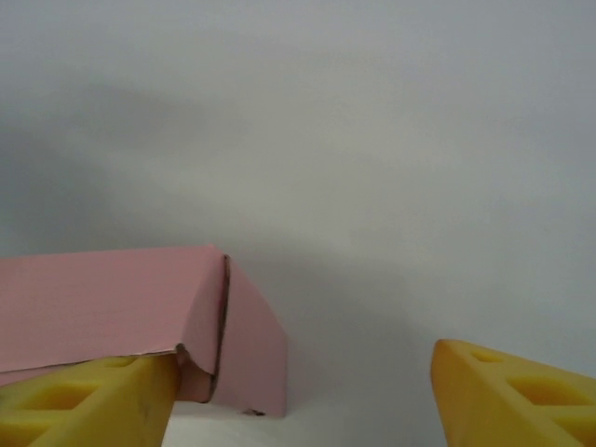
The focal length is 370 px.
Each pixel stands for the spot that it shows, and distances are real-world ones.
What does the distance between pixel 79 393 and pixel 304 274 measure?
5.98 inches

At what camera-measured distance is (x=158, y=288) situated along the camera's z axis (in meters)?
0.10

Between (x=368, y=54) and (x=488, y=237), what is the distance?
187mm

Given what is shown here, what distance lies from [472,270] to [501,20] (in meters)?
0.24

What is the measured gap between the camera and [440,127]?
0.846 feet

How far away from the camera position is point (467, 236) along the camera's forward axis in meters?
0.21

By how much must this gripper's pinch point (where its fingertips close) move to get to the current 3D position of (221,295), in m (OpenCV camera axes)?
(-0.024, -0.014, 0.013)

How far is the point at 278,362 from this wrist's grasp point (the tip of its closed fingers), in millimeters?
85

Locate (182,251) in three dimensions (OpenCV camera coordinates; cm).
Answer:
(-3.4, 0.9, 10.7)

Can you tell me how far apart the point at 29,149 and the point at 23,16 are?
0.24 metres

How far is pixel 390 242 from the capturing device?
0.718ft

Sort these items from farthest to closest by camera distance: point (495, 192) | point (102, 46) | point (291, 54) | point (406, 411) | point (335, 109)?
point (102, 46) > point (291, 54) > point (335, 109) > point (495, 192) > point (406, 411)

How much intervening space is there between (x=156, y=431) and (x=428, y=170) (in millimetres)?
213

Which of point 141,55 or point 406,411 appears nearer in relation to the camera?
point 406,411

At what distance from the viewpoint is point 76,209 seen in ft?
0.87

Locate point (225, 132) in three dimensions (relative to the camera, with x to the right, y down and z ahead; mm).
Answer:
(-58, -71, 284)

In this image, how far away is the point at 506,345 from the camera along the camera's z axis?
182mm

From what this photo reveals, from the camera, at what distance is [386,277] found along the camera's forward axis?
0.684ft

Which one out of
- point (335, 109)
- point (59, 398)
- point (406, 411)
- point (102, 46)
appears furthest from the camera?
point (102, 46)

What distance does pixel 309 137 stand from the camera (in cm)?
27.0

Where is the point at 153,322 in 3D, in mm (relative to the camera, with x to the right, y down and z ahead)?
(-36, 24, 87)

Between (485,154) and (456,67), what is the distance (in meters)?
0.09

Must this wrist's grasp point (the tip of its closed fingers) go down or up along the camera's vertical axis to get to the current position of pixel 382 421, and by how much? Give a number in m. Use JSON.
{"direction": "down", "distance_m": 0.060}

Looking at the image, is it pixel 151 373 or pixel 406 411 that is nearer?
pixel 151 373

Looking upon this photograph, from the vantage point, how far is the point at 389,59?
0.989 ft

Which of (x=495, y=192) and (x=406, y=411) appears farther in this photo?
(x=495, y=192)

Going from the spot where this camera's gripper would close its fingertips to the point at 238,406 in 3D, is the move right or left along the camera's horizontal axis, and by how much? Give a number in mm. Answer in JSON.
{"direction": "left", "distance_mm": 20}
